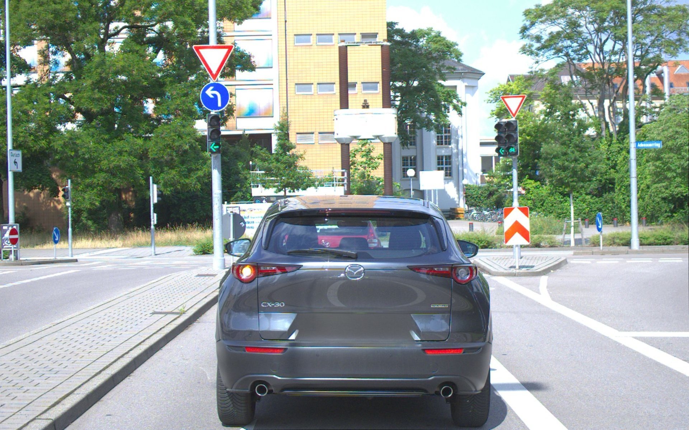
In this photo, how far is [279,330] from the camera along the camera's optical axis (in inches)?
290

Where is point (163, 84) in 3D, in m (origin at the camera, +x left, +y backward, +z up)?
(9.47, -65.29, 6.65)

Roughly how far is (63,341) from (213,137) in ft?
207

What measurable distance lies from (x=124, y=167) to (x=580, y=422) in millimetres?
55346

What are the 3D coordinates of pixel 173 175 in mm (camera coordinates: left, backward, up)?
(8726, -63787, 1826)

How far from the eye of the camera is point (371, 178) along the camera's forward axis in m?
75.0

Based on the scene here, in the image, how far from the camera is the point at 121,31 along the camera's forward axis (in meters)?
77.2

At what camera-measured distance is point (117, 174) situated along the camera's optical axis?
62183 millimetres

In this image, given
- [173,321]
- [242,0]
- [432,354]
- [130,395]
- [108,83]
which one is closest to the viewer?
[432,354]

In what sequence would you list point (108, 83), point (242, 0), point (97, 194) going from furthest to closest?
point (97, 194) → point (242, 0) → point (108, 83)

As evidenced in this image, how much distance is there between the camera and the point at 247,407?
7.56m

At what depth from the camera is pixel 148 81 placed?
2482 inches

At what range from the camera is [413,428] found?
758 cm

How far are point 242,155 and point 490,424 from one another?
6449 centimetres

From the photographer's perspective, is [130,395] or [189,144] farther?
[189,144]

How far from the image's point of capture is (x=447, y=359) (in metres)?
7.27

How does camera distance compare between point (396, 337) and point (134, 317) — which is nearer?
point (396, 337)

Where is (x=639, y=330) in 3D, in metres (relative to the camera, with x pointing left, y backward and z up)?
(-3.48, -14.41, -1.40)

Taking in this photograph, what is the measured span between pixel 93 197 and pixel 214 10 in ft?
39.3

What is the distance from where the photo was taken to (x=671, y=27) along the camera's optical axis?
7692 centimetres

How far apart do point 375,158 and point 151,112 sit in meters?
18.2

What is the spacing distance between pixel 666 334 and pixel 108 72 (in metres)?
50.6
